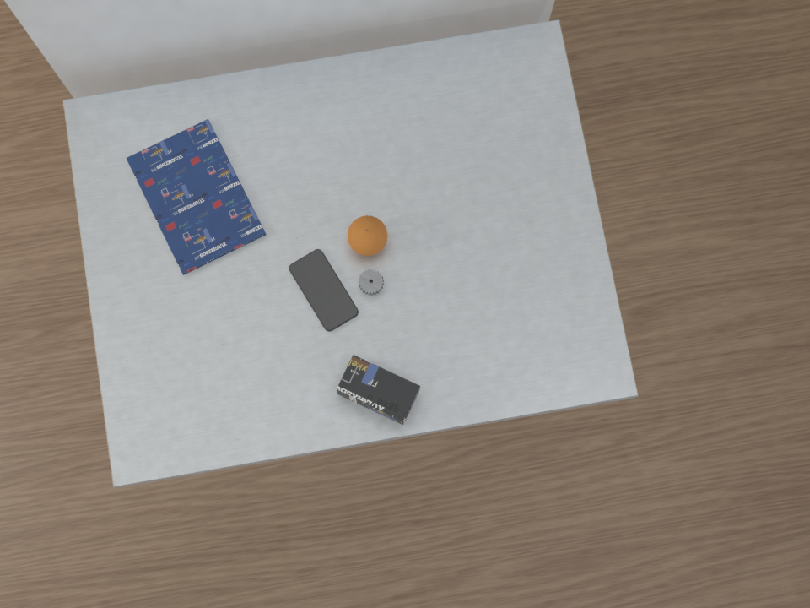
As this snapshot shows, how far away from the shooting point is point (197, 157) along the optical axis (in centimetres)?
236.0

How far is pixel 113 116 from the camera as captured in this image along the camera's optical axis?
2384mm

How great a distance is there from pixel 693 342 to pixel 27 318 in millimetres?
1708

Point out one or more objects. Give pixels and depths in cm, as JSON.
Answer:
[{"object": "gear", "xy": [370, 286], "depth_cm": 230.6}, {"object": "box", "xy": [378, 389], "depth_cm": 221.9}]

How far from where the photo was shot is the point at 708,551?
3158 millimetres

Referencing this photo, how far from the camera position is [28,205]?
10.867 feet

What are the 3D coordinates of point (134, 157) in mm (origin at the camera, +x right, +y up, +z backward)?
(-502, 272, -2359)

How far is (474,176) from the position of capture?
236.8 centimetres

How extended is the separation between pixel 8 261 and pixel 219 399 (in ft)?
4.09

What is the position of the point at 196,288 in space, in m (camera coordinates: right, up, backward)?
(-0.382, 0.029, -2.323)

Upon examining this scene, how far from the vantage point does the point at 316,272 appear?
2.32m

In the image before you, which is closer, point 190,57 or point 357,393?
point 357,393

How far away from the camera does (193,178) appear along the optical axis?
7.716 feet

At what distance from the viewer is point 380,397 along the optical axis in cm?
221.6

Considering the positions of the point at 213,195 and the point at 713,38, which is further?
the point at 713,38

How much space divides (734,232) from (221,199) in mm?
1541

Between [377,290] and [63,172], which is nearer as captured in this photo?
[377,290]

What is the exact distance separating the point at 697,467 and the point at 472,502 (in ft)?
1.89
